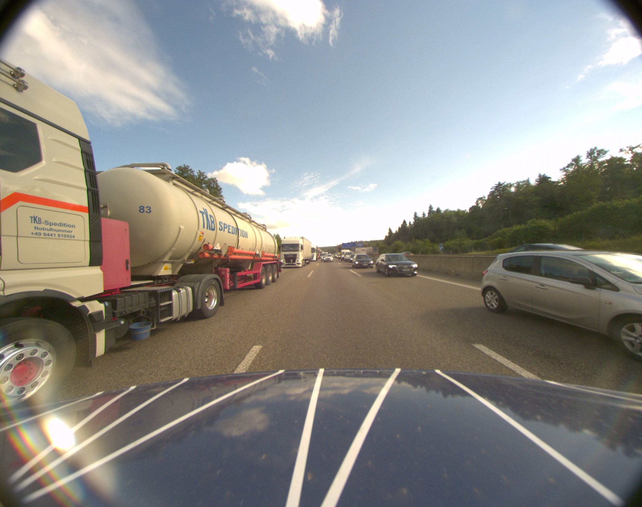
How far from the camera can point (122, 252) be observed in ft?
12.0

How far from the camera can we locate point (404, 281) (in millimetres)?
12338

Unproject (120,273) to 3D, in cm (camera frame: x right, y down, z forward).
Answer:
(-322, 29, 359)

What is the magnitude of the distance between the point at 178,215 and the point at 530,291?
7.30m

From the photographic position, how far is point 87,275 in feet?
9.21

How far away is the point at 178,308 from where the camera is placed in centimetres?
455

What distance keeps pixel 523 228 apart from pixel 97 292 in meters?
57.0

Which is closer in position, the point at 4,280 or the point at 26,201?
the point at 4,280

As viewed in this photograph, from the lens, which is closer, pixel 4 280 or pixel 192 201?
pixel 4 280

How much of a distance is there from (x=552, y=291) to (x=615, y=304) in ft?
2.60

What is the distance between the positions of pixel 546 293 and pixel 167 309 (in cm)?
691

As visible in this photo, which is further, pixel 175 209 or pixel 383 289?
pixel 383 289

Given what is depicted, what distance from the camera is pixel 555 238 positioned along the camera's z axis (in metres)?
37.0

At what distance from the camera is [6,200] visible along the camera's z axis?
212 centimetres

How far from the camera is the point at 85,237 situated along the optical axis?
280cm

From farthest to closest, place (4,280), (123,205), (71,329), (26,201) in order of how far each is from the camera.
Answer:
(123,205) > (71,329) > (26,201) > (4,280)

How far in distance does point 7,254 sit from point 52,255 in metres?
0.34

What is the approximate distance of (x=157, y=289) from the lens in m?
5.05

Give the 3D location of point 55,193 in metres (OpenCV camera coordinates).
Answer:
(-2.97, -0.69, 2.51)

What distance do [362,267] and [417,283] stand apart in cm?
1265

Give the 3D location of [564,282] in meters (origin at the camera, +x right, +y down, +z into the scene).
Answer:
(4.62, 0.51, 4.30)

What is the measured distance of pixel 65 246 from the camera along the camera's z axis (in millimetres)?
2581

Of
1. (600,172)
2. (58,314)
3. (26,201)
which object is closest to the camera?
(26,201)
